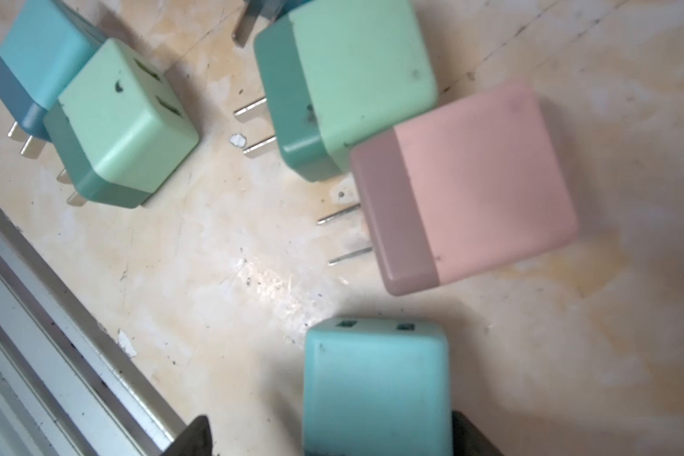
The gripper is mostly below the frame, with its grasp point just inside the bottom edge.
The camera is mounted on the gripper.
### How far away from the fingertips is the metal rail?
approx 17.9 cm

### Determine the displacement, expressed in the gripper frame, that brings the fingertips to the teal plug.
Looks like 1.5 cm to the right, 2.0 cm up and 0.4 cm back.

